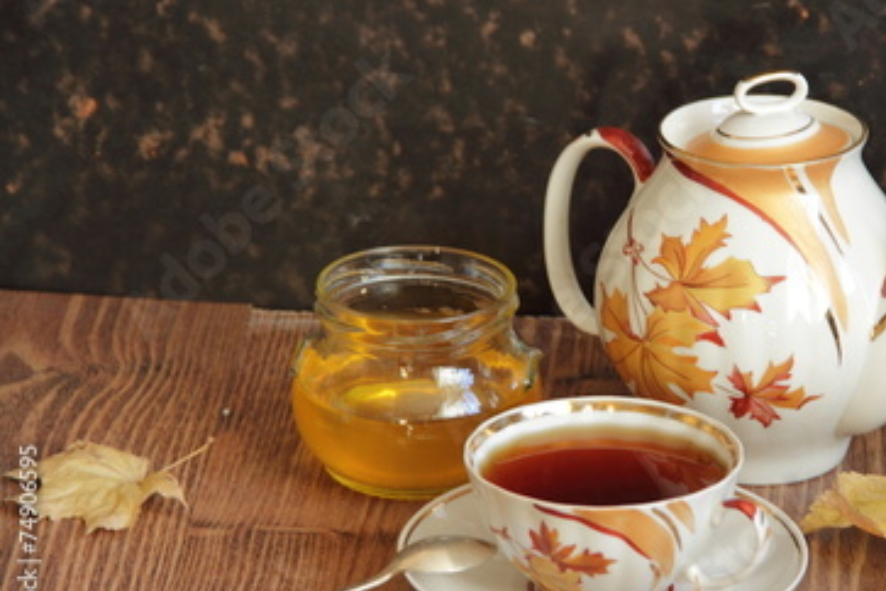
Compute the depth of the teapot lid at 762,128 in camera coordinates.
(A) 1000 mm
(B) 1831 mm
(A) 1000 mm
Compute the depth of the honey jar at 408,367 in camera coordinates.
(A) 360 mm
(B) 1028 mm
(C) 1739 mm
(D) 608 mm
(B) 1028 mm
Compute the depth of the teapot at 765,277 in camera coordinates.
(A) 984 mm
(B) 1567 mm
(A) 984 mm
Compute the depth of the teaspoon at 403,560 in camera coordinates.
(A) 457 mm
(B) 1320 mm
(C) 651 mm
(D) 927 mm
(D) 927 mm
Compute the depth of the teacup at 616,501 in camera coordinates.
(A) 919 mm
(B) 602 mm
(A) 919 mm
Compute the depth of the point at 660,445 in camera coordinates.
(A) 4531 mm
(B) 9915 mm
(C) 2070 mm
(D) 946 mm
(D) 946 mm
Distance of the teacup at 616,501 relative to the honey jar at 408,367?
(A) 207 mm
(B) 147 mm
(B) 147 mm
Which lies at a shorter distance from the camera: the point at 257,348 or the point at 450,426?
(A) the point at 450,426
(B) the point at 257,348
(A) the point at 450,426
